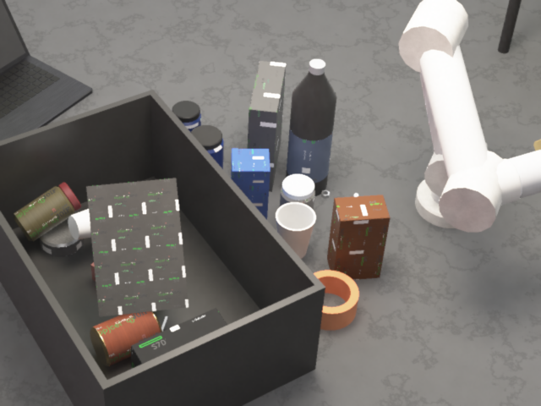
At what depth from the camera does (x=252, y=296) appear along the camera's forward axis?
77.67 inches

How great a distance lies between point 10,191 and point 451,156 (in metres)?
0.84

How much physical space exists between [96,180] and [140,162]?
10.0 centimetres

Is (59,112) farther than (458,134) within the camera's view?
Yes

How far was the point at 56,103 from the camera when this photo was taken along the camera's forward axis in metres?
2.35

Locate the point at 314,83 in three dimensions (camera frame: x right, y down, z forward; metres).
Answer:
(0.085, -0.229, 2.014)

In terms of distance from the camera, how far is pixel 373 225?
6.330 feet

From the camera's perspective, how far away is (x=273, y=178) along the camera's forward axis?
218.8cm

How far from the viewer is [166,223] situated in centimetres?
184.5

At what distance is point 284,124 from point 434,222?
431 mm

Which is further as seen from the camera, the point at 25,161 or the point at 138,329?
the point at 25,161

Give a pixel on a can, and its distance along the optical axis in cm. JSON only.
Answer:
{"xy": [60, 241], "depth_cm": 201.5}

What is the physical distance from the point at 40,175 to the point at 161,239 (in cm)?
33.7

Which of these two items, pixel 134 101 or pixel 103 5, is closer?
pixel 134 101

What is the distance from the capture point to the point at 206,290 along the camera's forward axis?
198.9 centimetres

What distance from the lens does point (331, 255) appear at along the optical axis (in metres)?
2.01

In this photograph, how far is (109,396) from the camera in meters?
1.57

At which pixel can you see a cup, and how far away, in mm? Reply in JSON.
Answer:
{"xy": [296, 226], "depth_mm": 2071}

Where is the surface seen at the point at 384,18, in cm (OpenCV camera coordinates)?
(29.0, -47.1, 268.1)
